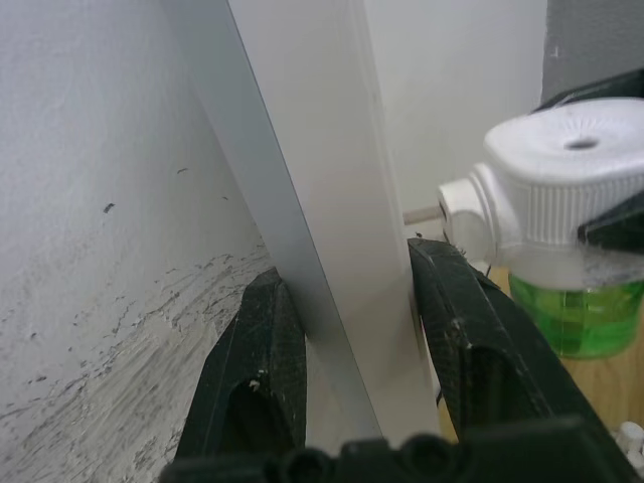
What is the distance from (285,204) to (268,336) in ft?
0.081

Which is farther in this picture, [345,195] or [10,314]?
[10,314]

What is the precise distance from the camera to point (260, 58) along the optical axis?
6.5cm

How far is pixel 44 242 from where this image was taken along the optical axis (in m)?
0.120

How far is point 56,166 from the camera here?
122mm

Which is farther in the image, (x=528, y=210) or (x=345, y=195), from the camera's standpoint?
(x=528, y=210)

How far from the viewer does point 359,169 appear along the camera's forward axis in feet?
0.243

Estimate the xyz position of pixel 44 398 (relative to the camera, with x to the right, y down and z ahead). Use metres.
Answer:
(-0.089, 0.051, 0.124)

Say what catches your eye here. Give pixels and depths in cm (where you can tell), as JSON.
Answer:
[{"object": "green liquid bottle", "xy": [576, 317]}, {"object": "wall", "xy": [112, 253], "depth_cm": 13.8}, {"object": "prong", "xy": [455, 294], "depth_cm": 6.8}]

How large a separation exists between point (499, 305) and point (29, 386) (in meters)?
0.136

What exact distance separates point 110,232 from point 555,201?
140mm

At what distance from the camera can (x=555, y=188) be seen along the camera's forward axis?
0.324 ft

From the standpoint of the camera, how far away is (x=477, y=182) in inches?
4.67

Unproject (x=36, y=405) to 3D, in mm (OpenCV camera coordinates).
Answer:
(-90, 52, 122)

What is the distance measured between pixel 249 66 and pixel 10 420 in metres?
0.127

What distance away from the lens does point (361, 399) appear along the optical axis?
10.1 centimetres

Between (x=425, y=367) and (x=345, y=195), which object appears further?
(x=425, y=367)

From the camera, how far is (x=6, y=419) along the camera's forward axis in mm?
116
